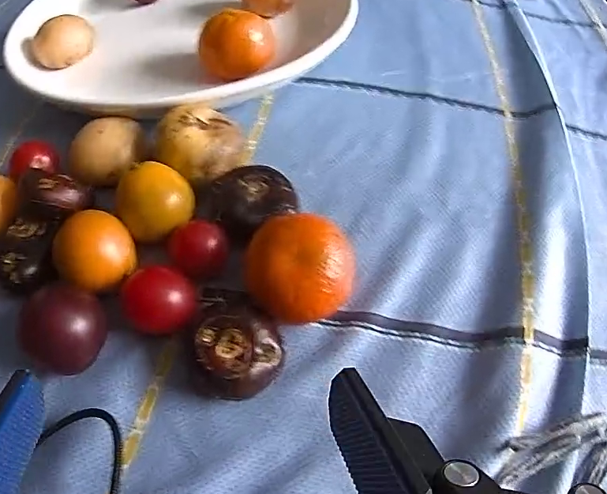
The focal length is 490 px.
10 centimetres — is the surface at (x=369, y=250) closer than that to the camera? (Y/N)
N
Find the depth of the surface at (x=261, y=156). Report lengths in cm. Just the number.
26.7
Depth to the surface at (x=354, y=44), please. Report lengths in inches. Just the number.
13.1
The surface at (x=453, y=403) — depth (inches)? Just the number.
7.6
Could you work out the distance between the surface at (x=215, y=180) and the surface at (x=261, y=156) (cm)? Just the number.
4.5
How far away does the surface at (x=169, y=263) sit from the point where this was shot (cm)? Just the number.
22.2
